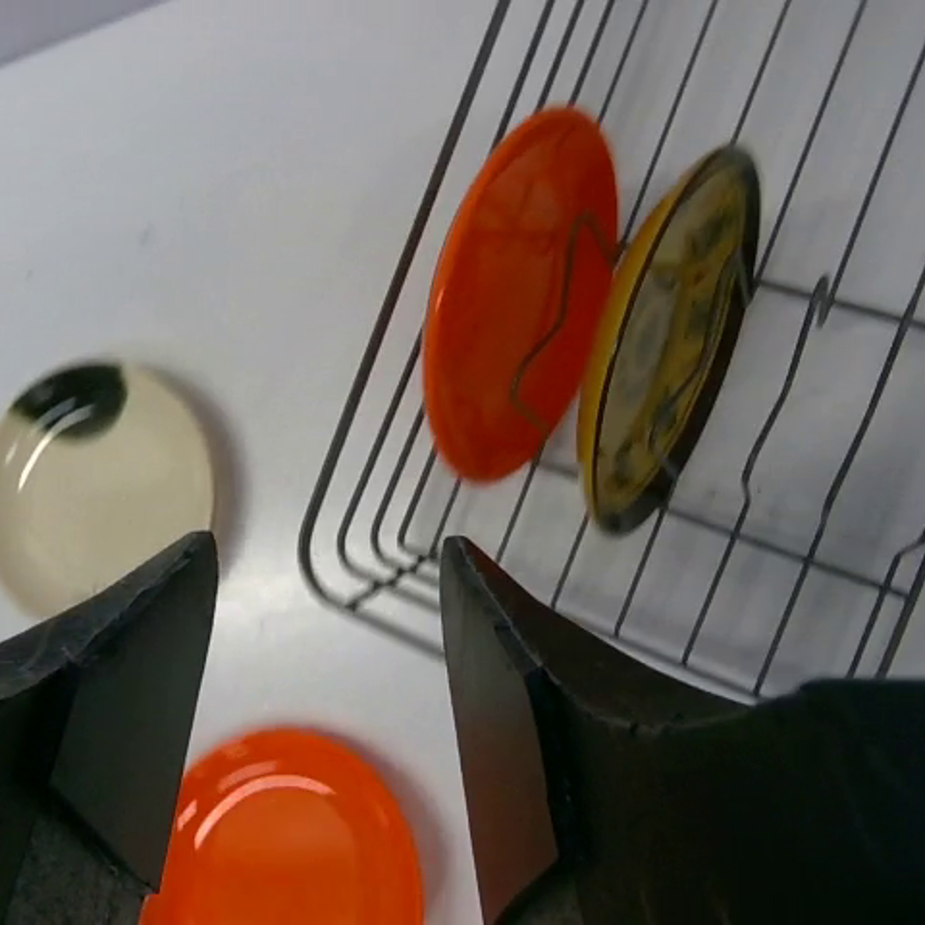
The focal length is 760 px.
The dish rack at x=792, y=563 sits 27.2 centimeters from the gripper's fingertips.
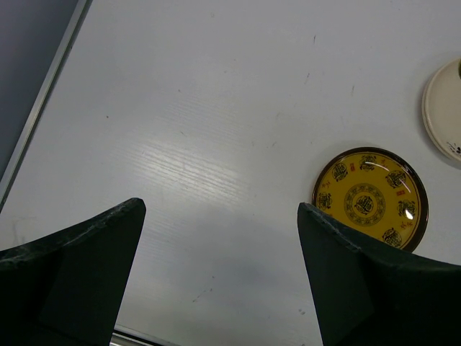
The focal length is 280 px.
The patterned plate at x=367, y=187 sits 27.9 centimeters from the gripper's fingertips.
